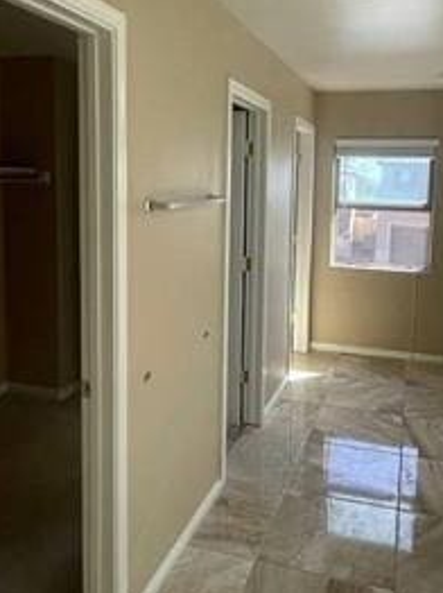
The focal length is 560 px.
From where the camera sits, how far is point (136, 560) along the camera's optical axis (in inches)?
86.7

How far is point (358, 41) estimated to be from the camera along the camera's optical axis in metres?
3.15

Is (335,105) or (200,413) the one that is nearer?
(200,413)

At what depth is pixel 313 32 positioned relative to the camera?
2.97 metres

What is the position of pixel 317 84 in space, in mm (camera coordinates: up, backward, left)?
(1861, -4708, -845)

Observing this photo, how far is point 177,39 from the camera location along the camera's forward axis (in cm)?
209

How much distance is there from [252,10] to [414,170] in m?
2.82

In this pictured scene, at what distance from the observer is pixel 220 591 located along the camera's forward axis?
7.82 feet

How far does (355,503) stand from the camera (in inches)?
117

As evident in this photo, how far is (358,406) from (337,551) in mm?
1683

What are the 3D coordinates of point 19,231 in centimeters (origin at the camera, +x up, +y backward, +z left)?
(50, -422, 148)

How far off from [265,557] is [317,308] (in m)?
3.10

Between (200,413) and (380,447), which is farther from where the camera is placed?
(380,447)

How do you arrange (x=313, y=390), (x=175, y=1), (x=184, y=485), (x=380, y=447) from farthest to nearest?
(x=313, y=390)
(x=380, y=447)
(x=184, y=485)
(x=175, y=1)

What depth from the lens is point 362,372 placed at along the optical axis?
4.88m

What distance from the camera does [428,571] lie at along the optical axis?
2485 mm

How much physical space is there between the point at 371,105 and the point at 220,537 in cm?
378

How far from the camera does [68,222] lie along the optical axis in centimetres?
418

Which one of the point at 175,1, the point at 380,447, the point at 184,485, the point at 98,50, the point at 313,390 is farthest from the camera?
the point at 313,390

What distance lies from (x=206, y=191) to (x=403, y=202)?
3.04 meters

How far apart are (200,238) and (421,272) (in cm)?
316

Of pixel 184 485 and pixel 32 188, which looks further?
pixel 32 188

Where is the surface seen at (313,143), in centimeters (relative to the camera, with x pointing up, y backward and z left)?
(142, -501, -85)
